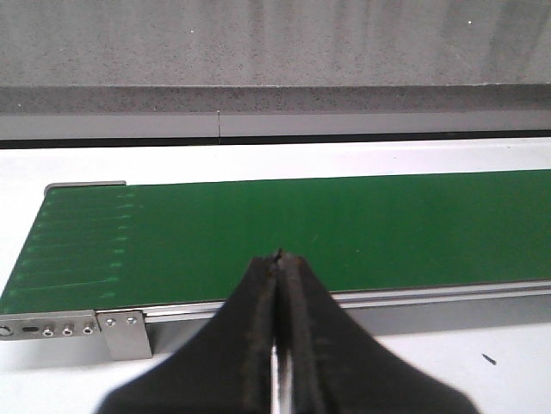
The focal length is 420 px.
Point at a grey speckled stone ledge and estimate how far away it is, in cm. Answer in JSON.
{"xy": [18, 99], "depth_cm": 53.8}
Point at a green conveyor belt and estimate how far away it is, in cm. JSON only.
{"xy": [115, 246], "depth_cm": 37.5}
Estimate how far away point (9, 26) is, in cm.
66.2
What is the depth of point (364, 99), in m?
0.591
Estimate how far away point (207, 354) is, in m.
0.068
